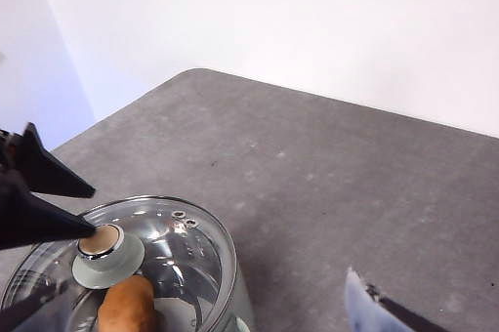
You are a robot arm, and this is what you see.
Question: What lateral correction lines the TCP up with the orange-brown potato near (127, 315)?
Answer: 0.08 m left

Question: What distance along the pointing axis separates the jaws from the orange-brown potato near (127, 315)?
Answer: about 0.26 m

